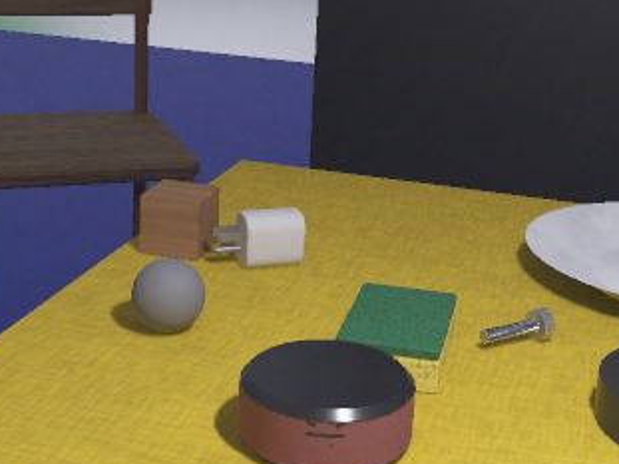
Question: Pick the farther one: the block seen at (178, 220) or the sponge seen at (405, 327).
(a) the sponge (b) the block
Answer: b

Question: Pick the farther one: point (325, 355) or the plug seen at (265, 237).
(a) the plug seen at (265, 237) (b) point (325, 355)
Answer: a

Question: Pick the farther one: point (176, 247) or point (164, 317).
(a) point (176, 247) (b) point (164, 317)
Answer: a

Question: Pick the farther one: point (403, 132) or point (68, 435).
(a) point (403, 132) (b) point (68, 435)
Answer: a

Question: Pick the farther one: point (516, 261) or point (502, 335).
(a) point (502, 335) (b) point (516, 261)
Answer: b

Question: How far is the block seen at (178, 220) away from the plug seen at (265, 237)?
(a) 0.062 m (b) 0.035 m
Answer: a

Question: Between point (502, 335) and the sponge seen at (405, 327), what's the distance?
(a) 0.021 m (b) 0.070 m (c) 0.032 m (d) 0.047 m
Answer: b

